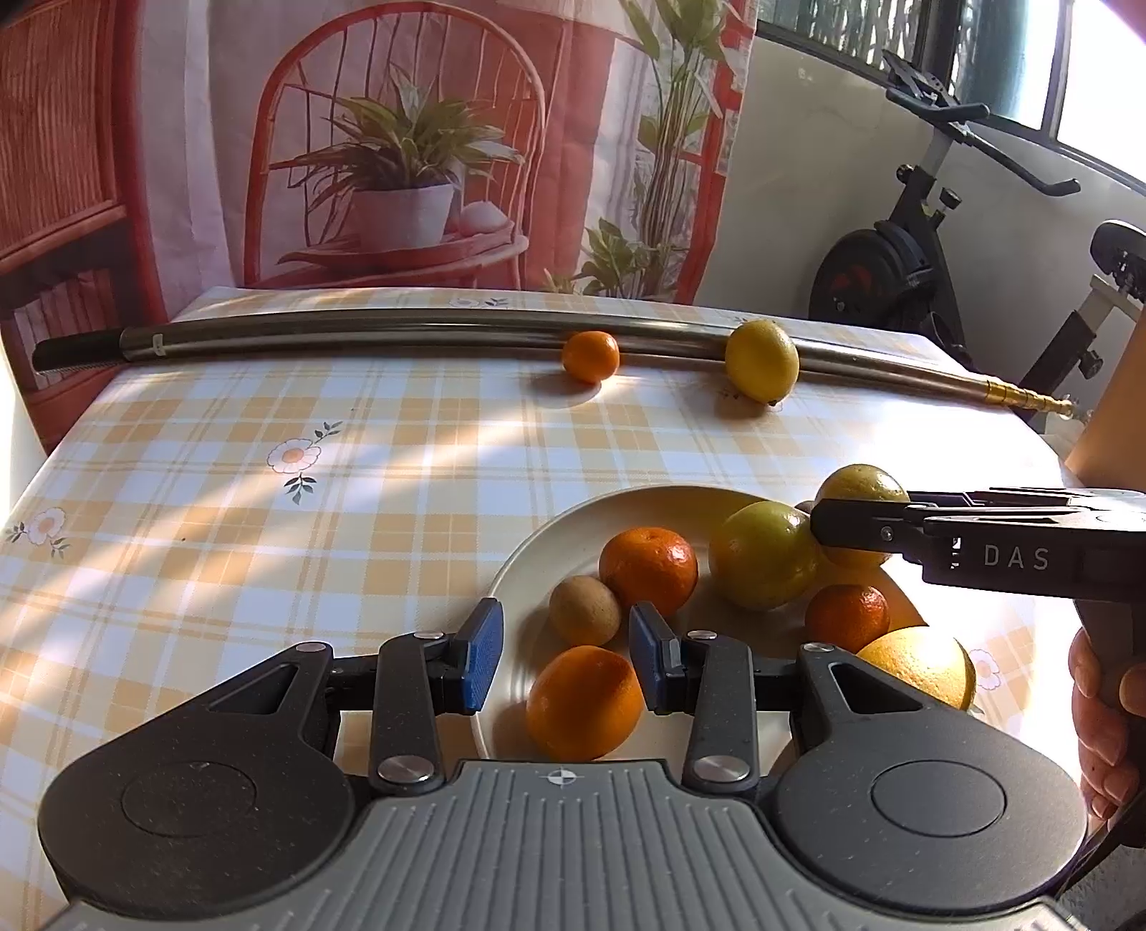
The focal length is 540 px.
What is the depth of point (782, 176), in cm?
124.1
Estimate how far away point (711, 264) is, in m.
1.39
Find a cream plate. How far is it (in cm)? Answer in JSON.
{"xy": [544, 544], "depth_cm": 21.0}
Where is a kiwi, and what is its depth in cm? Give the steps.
Position in the image: (583, 609)
Edge pixels: (556, 585), (610, 639)
Span in the image = sqrt((610 - 556)^2 + (639 - 585)^2) = 76 px
Actual span ≈ 2.8 cm
Distance = focal length * actual span / span in the image = 540 * 2.8 / 76 = 19.9 cm
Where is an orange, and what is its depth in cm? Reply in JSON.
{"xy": [583, 701], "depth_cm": 15.0}
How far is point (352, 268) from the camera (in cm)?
59.5
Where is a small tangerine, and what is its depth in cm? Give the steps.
Position in the image: (591, 354)
Edge pixels: (560, 359), (619, 359)
Span in the image = 619 - 560 = 59 px
Actual span ≈ 3.9 cm
Distance = focal length * actual span / span in the image = 540 * 3.9 / 59 = 35.7 cm
